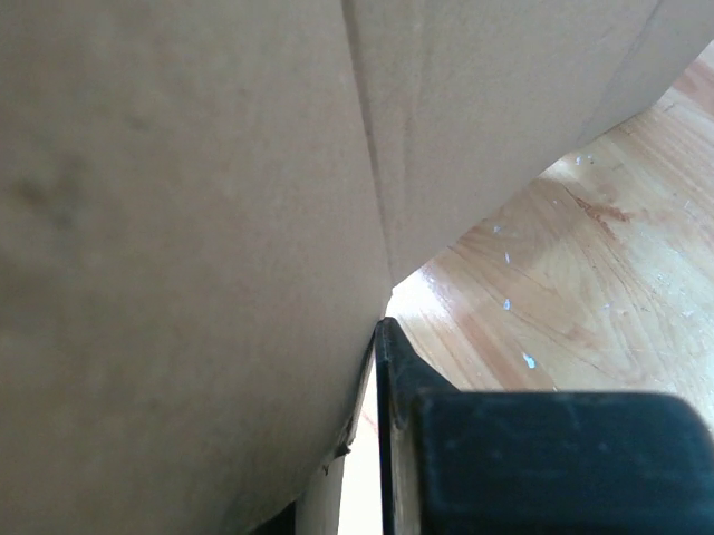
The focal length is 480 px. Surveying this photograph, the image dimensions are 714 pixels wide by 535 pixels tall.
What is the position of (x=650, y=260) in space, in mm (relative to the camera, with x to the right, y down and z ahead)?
(120, -3, 188)

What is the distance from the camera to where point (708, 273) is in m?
0.179

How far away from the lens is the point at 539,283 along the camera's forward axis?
206mm

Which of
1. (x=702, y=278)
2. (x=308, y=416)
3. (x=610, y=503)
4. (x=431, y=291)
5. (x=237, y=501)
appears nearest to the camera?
(x=610, y=503)

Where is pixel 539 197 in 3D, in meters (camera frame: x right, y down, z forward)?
(0.082, -0.031, 0.211)

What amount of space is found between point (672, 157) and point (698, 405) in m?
0.099

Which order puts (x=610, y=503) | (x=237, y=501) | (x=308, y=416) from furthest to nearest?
1. (x=308, y=416)
2. (x=237, y=501)
3. (x=610, y=503)

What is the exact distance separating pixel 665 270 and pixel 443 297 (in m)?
0.093

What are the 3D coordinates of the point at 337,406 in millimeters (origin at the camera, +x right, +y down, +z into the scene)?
(-4, 29, 100)

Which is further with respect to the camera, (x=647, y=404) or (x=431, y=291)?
(x=431, y=291)

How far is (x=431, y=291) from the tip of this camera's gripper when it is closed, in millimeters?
85

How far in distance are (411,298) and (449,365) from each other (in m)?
0.036

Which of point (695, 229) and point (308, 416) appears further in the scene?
point (695, 229)

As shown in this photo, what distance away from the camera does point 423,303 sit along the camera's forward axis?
22.8 cm

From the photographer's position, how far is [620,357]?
0.621 ft

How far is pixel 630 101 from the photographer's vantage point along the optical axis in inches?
7.06

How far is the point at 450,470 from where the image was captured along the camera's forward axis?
3.0 cm

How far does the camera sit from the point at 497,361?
21.1cm

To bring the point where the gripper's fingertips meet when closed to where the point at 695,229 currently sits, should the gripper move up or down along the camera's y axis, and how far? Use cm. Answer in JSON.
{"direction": "up", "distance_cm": 3.3}

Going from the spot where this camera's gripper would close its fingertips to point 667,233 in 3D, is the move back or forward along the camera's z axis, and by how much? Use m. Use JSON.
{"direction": "forward", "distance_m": 0.037}

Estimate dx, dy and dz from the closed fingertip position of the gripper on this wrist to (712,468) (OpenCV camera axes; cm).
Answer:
(2.1, -0.4, -12.0)

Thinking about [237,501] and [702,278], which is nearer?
[237,501]

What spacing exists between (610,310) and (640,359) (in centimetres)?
2.2

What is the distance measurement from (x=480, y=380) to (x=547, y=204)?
0.277 feet

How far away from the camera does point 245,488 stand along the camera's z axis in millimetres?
52

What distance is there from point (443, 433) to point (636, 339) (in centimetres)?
19.0

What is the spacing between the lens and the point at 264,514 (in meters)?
0.058
